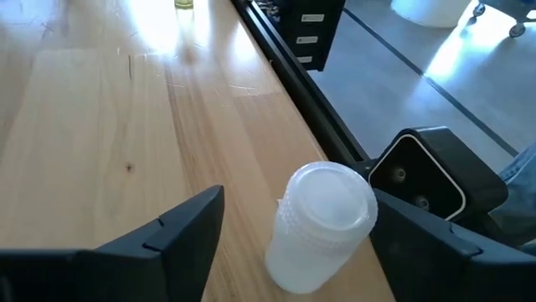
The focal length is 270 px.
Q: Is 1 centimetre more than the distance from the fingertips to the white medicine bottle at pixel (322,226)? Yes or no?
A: No
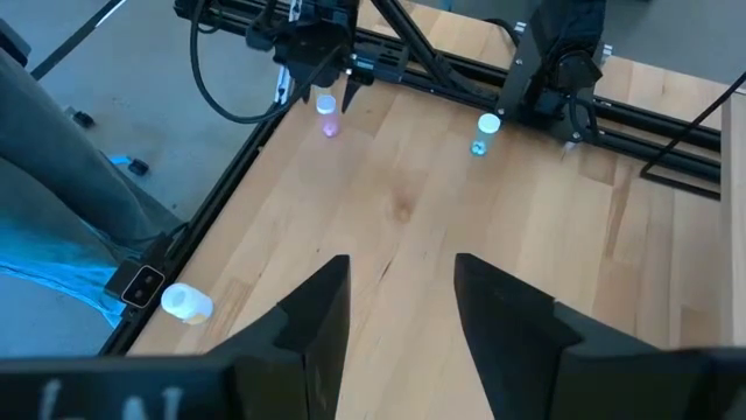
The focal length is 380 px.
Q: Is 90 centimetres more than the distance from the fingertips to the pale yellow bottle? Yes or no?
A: Yes
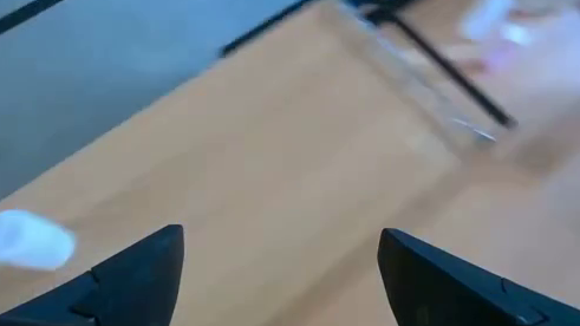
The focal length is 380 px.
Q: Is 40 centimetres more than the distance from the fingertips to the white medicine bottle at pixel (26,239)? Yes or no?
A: Yes
